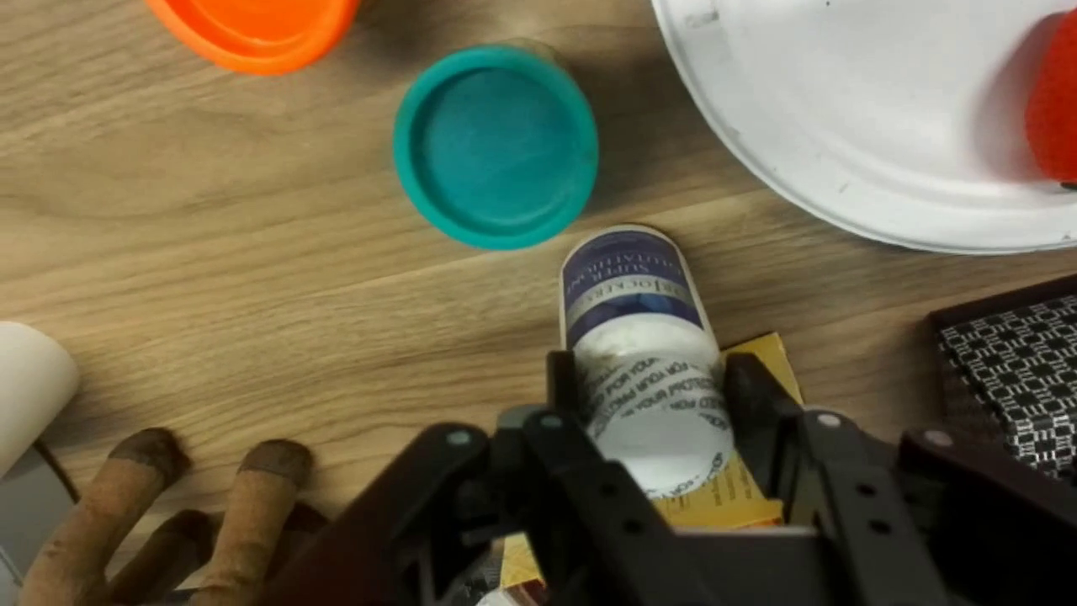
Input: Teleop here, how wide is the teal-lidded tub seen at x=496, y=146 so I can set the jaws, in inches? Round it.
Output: Roughly 2 in.
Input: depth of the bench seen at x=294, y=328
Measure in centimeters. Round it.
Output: Roughly 26 cm.
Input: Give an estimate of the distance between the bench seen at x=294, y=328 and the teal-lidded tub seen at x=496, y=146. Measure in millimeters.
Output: I get 147 mm.
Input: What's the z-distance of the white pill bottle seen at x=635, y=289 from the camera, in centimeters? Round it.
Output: Around 18 cm.
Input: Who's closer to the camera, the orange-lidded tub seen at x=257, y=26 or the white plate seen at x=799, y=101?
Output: The orange-lidded tub, I think.
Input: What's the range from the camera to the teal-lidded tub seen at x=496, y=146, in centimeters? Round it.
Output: 15 cm.
